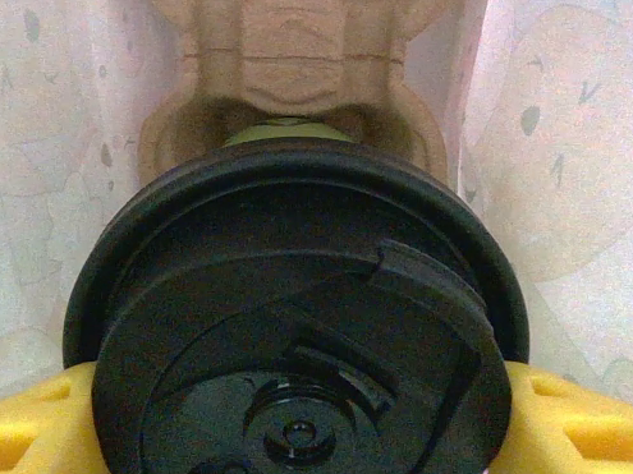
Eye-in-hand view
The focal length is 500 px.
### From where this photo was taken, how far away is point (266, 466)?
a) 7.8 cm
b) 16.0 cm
a)

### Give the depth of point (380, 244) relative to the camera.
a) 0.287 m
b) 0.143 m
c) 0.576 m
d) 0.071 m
d)

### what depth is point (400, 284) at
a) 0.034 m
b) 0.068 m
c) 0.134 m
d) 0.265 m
b)

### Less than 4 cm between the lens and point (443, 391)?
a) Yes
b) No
b)

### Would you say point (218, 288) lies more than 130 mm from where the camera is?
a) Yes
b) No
b)

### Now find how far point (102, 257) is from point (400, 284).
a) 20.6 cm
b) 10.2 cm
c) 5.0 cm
c)

